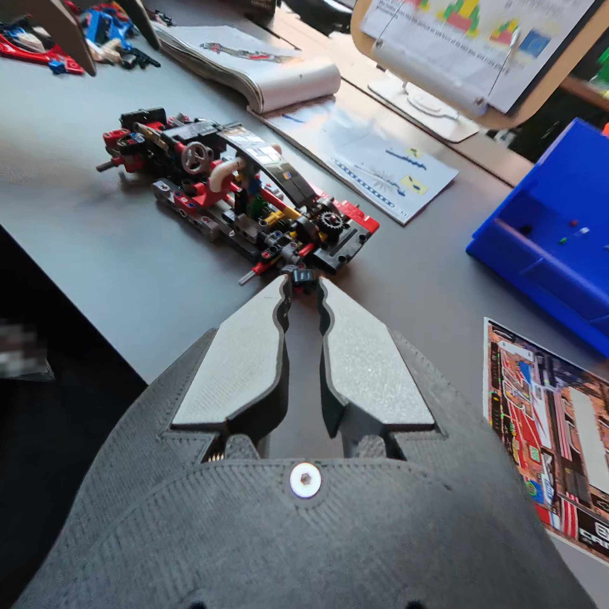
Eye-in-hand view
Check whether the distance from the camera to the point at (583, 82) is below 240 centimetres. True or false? true
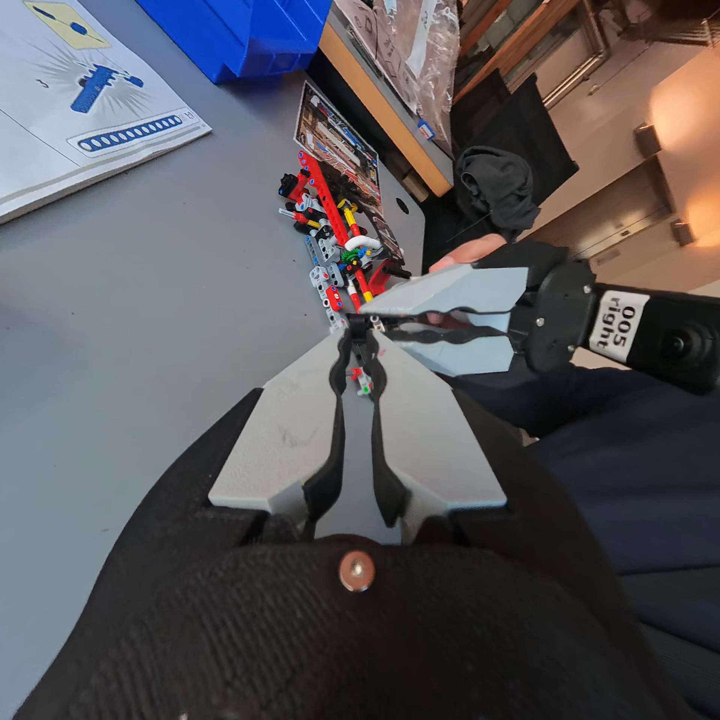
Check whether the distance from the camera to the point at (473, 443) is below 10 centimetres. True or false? true
